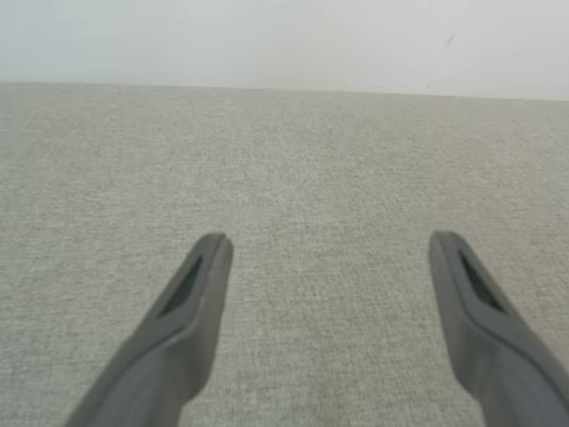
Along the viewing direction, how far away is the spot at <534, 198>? 26.1 centimeters
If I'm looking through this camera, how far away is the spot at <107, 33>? 52.9 centimeters
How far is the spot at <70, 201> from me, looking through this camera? 23.9 centimeters
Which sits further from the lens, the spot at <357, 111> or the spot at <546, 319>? the spot at <357, 111>
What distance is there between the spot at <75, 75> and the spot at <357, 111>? 35.0 centimeters
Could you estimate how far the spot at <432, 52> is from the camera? 57.8 centimeters
